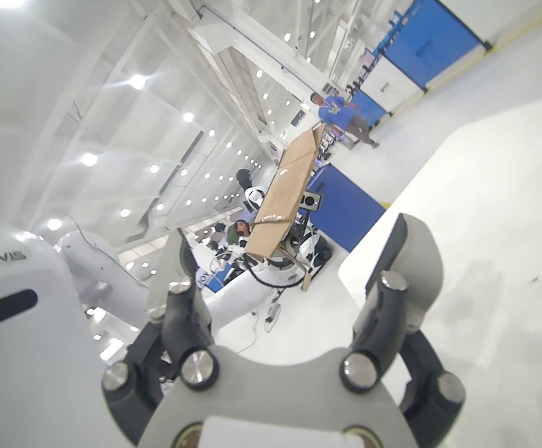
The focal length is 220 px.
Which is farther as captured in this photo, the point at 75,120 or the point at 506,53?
the point at 75,120

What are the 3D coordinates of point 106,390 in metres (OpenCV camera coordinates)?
(-0.049, 0.050, 0.063)

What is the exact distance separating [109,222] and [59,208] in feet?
4.093

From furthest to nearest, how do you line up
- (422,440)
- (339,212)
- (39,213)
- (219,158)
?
(219,158), (39,213), (339,212), (422,440)

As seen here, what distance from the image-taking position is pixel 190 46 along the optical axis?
13.746ft

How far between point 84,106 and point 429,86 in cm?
585.3

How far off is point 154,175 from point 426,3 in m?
6.069

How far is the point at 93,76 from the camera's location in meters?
3.196

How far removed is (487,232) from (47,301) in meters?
0.645

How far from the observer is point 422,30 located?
9.623ft

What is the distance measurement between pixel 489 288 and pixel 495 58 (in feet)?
12.179

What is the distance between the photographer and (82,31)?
8.759 ft

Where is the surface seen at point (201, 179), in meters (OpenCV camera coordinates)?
(-2.096, -1.426, 6.693)

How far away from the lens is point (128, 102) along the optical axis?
12.897 feet

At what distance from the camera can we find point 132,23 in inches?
123.97

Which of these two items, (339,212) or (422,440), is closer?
(422,440)

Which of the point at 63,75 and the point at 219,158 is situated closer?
the point at 63,75

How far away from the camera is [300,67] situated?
12.885 ft

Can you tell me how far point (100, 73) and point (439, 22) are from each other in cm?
512.5

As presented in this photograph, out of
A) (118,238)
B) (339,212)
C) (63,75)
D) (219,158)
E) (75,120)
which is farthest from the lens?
(219,158)

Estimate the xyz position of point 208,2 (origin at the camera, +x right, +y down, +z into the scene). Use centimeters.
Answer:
(-111.1, -394.2, 355.1)

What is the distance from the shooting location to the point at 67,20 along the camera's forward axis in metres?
2.430

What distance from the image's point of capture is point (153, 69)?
3.903m
